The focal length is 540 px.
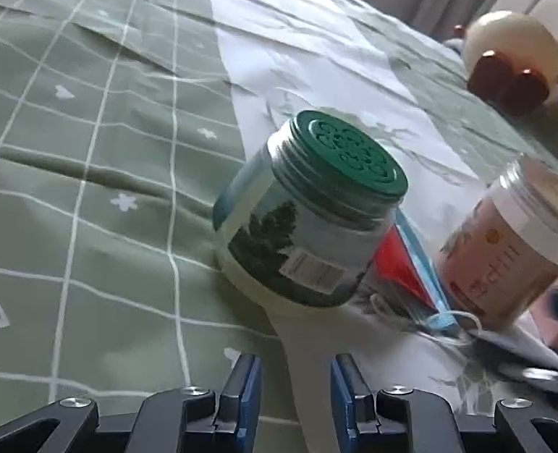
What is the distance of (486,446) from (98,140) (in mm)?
266

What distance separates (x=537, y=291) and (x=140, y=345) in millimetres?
243

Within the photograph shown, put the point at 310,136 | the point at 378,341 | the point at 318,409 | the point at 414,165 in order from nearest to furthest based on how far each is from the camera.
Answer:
the point at 318,409, the point at 310,136, the point at 378,341, the point at 414,165

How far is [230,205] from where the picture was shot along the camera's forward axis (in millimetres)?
256

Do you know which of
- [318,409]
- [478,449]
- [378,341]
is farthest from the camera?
[378,341]

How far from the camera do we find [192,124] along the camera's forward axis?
1.166 ft

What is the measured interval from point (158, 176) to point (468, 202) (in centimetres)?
31.0

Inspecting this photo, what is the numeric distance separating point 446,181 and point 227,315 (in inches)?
12.98

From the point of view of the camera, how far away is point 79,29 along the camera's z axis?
38.4 cm

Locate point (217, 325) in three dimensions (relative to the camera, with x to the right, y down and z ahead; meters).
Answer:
(-0.026, 0.042, 0.228)

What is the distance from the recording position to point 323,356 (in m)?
0.243

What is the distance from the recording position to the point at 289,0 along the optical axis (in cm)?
85.1

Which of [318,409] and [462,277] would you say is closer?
[318,409]

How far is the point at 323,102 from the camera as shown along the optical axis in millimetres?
521

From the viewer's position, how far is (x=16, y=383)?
158 mm

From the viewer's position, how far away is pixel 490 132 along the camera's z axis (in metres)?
0.787

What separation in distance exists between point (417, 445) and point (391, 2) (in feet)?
7.686

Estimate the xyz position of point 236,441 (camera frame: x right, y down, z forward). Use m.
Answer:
(-0.008, 0.040, 0.096)

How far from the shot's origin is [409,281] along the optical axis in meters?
0.301

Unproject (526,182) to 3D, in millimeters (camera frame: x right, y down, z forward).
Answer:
(144, -26, 294)

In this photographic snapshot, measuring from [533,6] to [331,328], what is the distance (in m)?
1.338

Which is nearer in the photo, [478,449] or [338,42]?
[478,449]

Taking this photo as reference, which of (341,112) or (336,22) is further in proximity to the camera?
(336,22)
